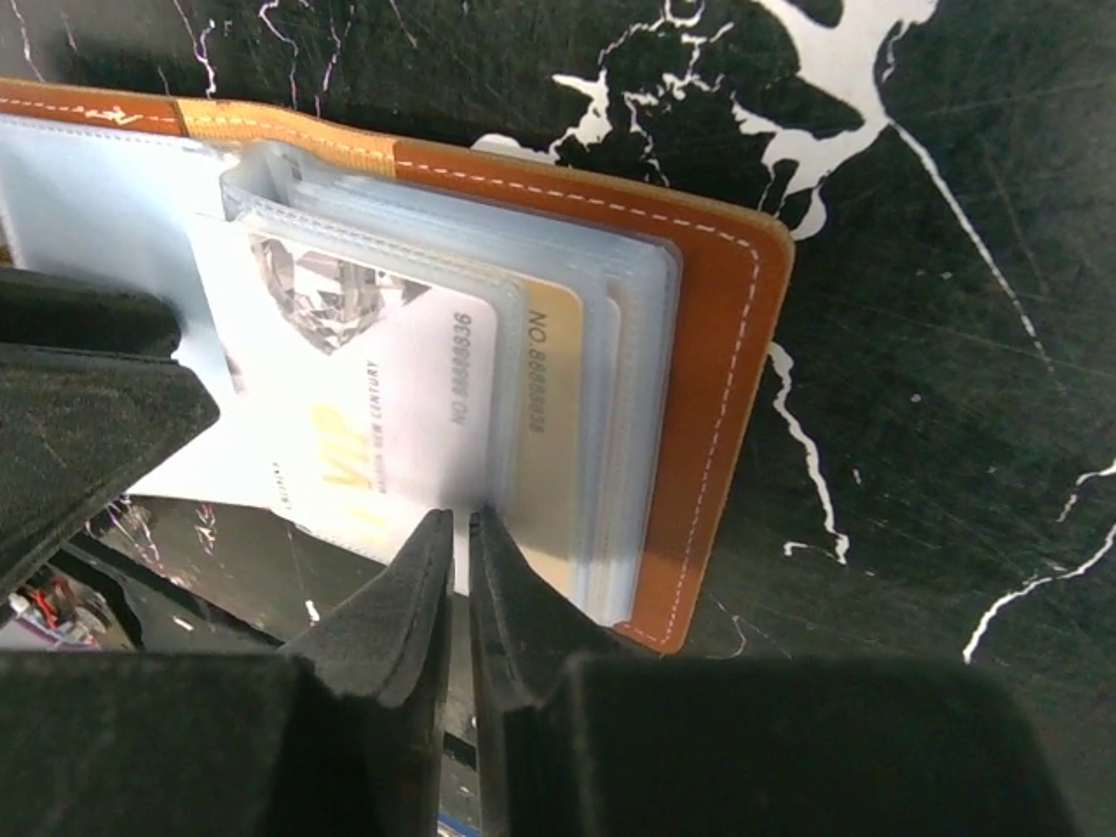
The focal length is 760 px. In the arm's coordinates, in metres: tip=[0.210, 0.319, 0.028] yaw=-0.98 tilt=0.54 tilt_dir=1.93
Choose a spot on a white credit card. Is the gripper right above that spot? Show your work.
White credit card: pixel (382, 410)
Where the gripper would land: (494, 475)
Gap right in the picture ≈ -0.014 m
Gap up in the picture ≈ 0.026 m
Picture right, in the arm's axes = (cos(yaw), sin(yaw)) = (cos(-0.98), sin(-0.98)) = (0.557, -0.830)
Picture up, in the arm's axes = (-sin(yaw), cos(yaw)) = (0.830, 0.557)
Move = gap right · picture right + gap up · picture up = -0.014 · (0.557, -0.830) + 0.026 · (0.830, 0.557) = (0.014, 0.026) m
Target = tip + move = (0.210, 0.319) + (0.014, 0.026) = (0.224, 0.345) m
Length of the move = √(0.014² + 0.026²) = 0.030 m
Lined up (within 0.02 m)? 0.030 ≥ 0.02, so no
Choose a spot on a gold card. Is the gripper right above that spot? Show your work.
Gold card: pixel (551, 438)
Where the gripper would land: (494, 475)
Gap right in the picture ≈ 0.018 m
Gap up in the picture ≈ 0.032 m
Picture right, in the arm's axes = (cos(yaw), sin(yaw)) = (cos(-0.98), sin(-0.98)) = (0.557, -0.830)
Picture up, in the arm's axes = (-sin(yaw), cos(yaw)) = (0.830, 0.557)
Move = gap right · picture right + gap up · picture up = 0.018 · (0.557, -0.830) + 0.032 · (0.830, 0.557) = (0.037, 0.003) m
Target = tip + move = (0.210, 0.319) + (0.037, 0.003) = (0.247, 0.322) m
Length of the move = √(0.037² + 0.003²) = 0.037 m
Lined up (within 0.02 m)? 0.037 ≥ 0.02, so no
